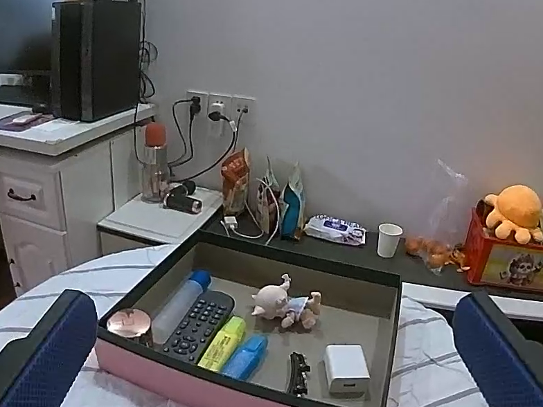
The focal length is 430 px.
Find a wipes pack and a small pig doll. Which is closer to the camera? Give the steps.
Wipes pack: pixel (336, 230), depth ≈ 132.6 cm
Small pig doll: pixel (287, 301), depth ≈ 48.4 cm
Compare the depths: 48.4 < 132.6
Closer to the camera: small pig doll
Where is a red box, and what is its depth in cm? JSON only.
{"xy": [519, 265], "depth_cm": 107.0}
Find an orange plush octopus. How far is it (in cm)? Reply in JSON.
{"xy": [516, 210], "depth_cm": 106.6}
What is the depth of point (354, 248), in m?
1.286
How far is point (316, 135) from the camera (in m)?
1.348
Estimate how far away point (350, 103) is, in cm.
129.2
